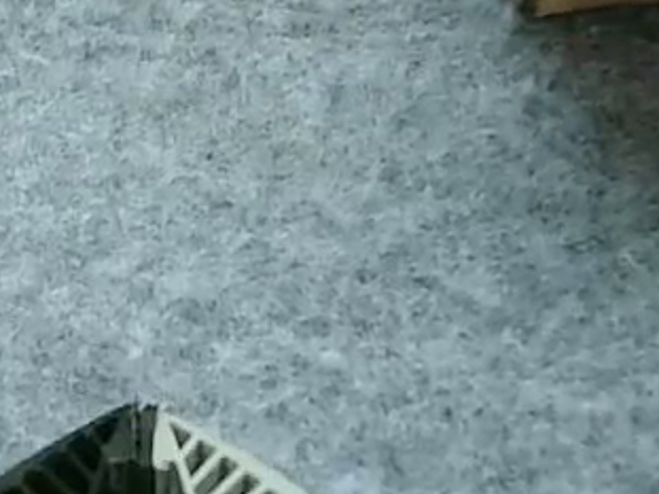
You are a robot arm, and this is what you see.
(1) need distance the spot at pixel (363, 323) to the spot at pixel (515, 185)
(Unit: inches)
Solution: Measured point to point, the spot at pixel (363, 323) and the spot at pixel (515, 185) are 1.2 inches apart.
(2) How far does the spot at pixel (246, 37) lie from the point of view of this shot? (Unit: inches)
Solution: Seen from the camera, the spot at pixel (246, 37) lies at a depth of 6.1 inches.
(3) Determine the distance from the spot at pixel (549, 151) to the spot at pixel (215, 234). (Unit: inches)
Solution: Going straight from the spot at pixel (549, 151) to the spot at pixel (215, 234) covers 2.0 inches.
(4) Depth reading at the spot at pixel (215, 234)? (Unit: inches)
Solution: The camera sees the spot at pixel (215, 234) at a depth of 5.7 inches.
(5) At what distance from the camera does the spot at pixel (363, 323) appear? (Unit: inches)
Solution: The depth of the spot at pixel (363, 323) is 5.5 inches.
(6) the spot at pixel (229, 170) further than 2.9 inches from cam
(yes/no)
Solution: yes
